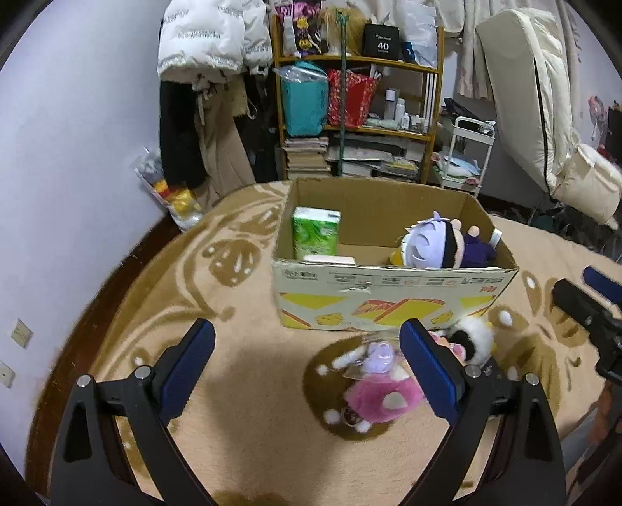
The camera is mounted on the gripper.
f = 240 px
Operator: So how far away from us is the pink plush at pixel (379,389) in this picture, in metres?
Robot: About 0.17 m.
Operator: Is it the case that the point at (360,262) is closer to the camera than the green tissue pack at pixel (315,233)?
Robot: nope
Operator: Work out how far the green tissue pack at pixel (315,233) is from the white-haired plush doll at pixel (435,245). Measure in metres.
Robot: I'd say 0.13 m.
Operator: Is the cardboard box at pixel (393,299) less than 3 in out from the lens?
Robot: nope
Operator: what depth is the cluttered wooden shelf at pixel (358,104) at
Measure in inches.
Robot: The camera is 33 in from the cluttered wooden shelf at pixel (358,104).
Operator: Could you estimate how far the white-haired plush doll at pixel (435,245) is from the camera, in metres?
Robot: 0.22 m from the camera.
